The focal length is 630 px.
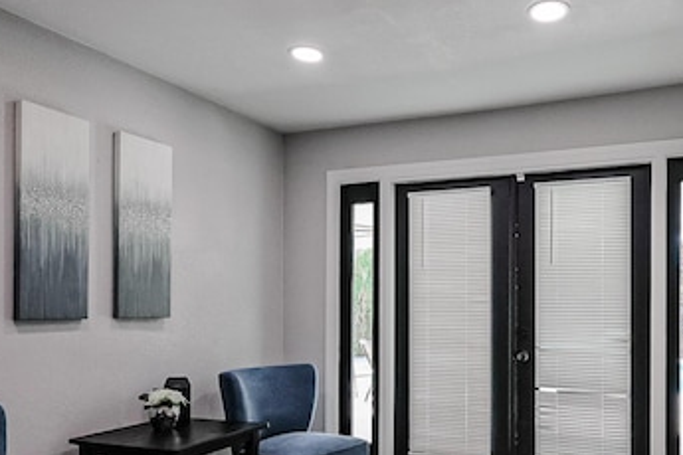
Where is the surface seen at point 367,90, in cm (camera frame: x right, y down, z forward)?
(17, -79, 383)

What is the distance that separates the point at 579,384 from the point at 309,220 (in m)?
2.21

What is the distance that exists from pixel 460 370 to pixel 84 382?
217cm

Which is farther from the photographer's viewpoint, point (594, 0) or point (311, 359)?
point (311, 359)

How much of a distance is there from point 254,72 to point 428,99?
3.37 ft

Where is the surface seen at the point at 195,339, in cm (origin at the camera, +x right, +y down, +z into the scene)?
(-86, 69, 393)

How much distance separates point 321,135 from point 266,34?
62.7 inches

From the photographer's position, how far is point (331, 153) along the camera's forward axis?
4.66 metres

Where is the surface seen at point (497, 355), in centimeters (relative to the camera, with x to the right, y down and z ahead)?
(101, 82, 389)

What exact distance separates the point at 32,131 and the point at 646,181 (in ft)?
10.3

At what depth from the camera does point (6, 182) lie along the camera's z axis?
9.90ft

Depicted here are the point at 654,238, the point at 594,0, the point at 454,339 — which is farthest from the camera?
the point at 454,339

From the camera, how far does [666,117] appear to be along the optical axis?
3459mm

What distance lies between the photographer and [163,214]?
373 cm

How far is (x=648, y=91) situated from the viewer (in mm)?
3539

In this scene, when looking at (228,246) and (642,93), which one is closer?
(642,93)

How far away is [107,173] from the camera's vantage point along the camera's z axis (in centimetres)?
349

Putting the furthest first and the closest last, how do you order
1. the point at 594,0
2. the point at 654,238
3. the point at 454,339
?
1. the point at 454,339
2. the point at 654,238
3. the point at 594,0

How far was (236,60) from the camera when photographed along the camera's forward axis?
11.5 feet

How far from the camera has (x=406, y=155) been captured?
14.2ft

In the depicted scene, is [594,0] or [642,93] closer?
[594,0]

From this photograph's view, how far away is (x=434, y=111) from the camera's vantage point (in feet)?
13.6

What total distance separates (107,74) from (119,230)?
2.60ft
